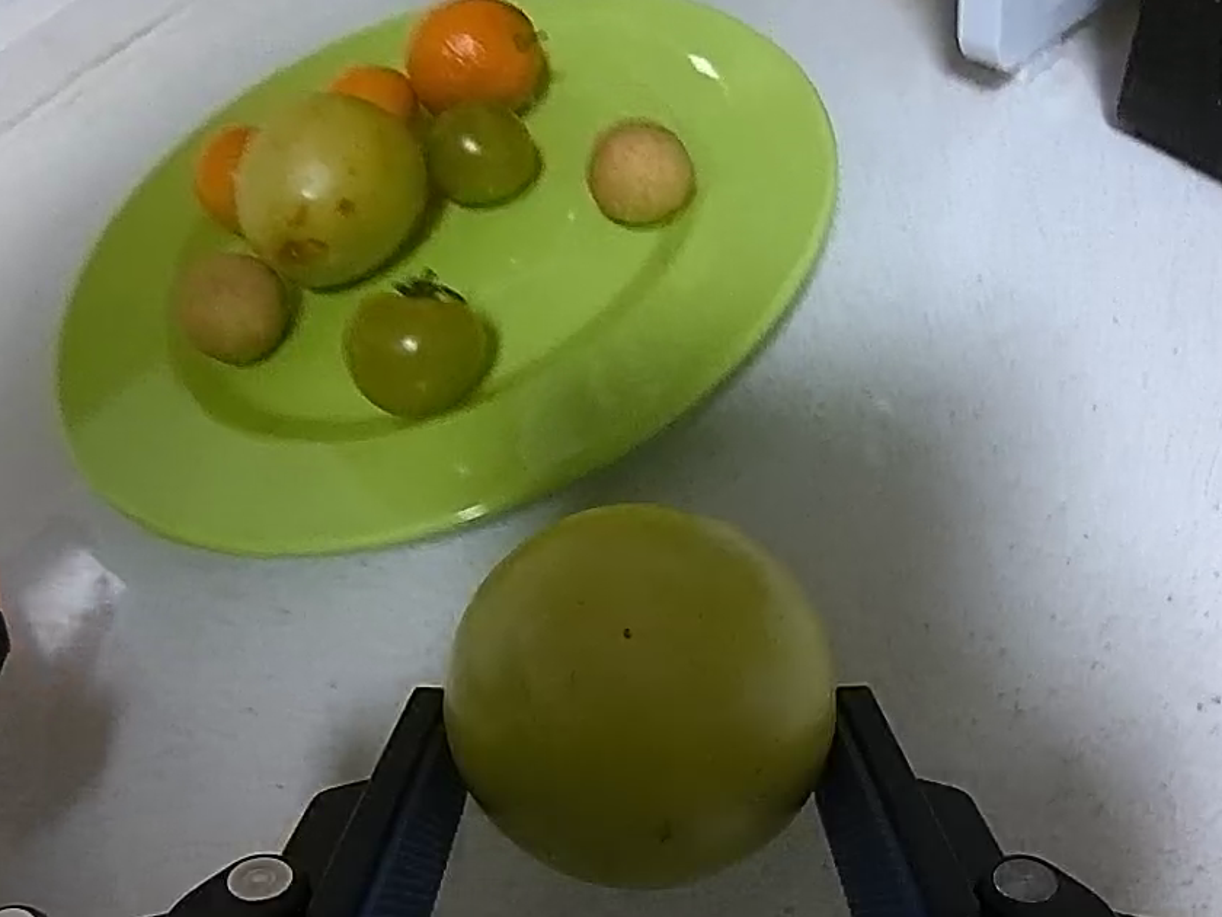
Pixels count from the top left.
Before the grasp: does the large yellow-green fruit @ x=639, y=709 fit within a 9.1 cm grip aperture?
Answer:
yes
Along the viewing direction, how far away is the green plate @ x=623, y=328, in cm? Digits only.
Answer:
19.2
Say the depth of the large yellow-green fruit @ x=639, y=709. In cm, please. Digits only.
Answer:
9.2
